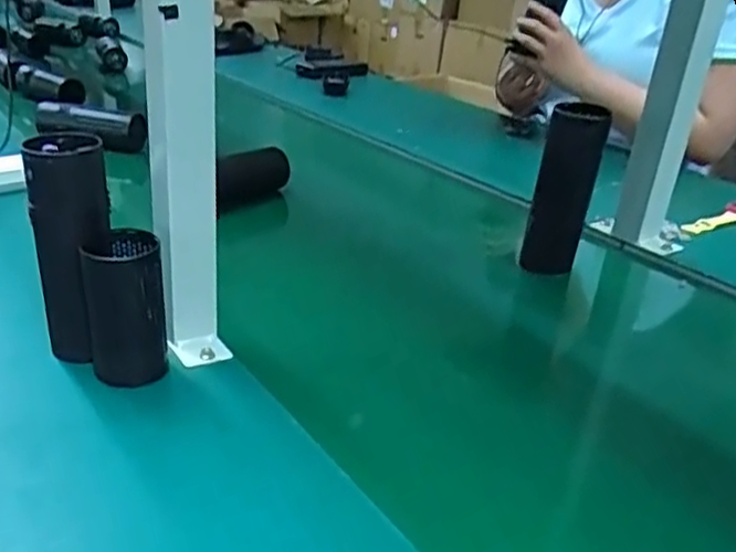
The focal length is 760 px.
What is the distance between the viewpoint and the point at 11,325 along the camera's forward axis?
585 millimetres

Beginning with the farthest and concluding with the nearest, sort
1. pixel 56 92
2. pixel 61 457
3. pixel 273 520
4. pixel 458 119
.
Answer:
1. pixel 458 119
2. pixel 56 92
3. pixel 61 457
4. pixel 273 520

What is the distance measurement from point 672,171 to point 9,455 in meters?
0.71

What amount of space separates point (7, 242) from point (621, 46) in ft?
3.13

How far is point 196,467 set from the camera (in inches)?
18.16

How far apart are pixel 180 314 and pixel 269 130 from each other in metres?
0.90

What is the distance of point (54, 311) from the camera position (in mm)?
539

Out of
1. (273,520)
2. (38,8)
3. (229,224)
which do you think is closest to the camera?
(273,520)

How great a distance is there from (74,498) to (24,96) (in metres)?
1.09

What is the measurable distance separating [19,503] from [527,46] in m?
1.05

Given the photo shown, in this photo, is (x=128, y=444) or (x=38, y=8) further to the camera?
(x=38, y=8)

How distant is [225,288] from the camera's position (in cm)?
86.7

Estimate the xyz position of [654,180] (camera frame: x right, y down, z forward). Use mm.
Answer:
(296, -97, 846)

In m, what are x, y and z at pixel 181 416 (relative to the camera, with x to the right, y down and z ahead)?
(-0.131, 0.099, 0.517)

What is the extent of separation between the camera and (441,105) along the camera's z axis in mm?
1526

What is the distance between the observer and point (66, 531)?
15.92 inches

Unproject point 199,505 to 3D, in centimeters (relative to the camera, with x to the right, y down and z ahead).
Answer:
(-9.9, 13.5, 43.1)

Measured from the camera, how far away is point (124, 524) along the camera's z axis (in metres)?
0.41

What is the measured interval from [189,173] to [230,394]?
16.2cm

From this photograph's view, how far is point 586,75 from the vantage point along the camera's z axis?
1268 millimetres

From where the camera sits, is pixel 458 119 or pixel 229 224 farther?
pixel 458 119

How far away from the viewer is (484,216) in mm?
1410
